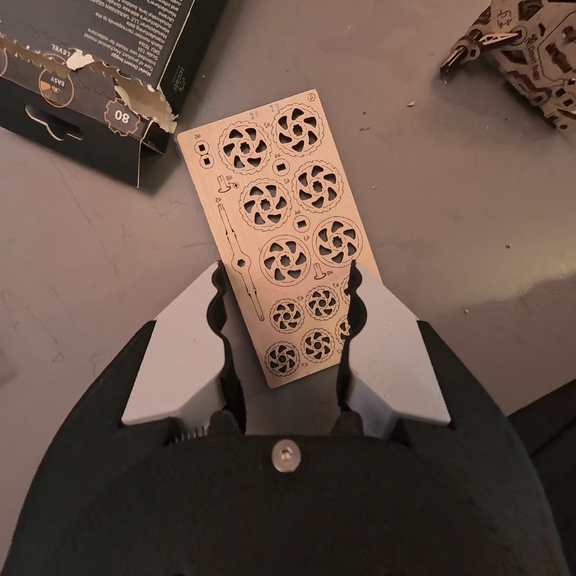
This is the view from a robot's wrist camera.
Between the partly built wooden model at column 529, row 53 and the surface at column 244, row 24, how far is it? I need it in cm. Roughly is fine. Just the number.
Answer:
17
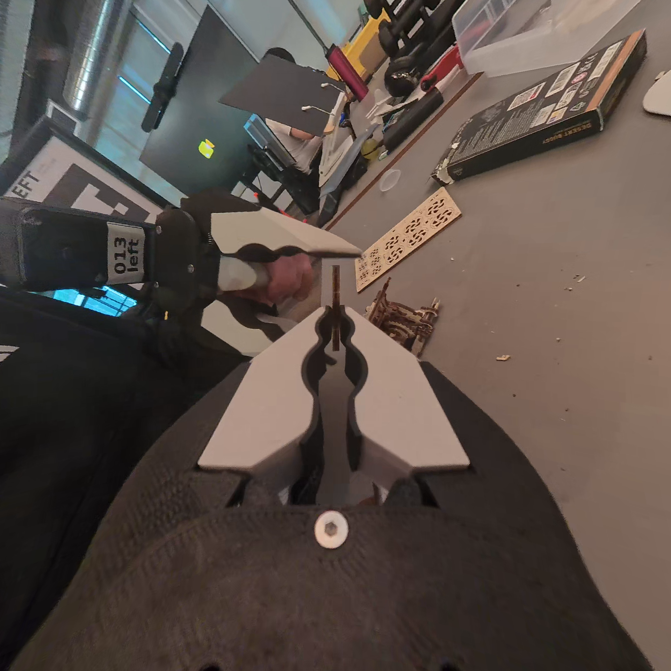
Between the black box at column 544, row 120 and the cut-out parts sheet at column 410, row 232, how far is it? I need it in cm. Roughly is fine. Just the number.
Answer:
17
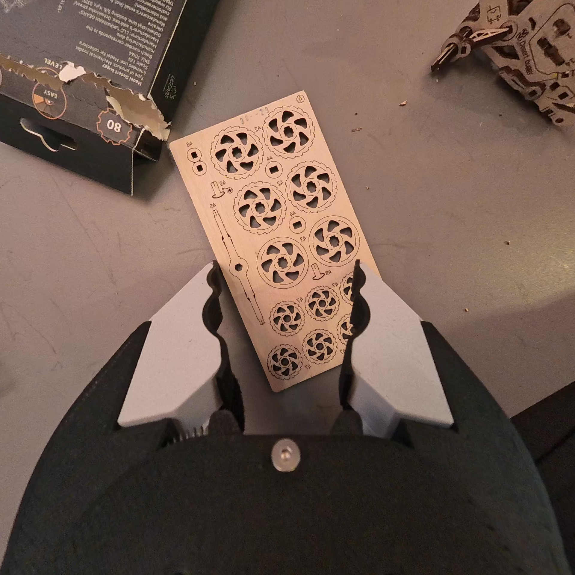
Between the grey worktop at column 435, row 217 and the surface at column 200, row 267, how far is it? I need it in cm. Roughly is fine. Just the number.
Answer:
15
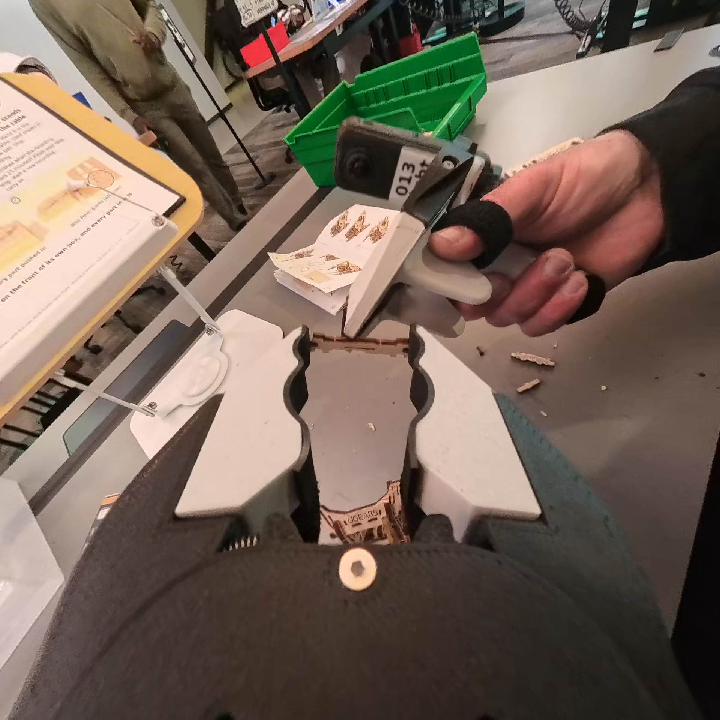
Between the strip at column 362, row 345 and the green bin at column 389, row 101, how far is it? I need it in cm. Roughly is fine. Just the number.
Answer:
68
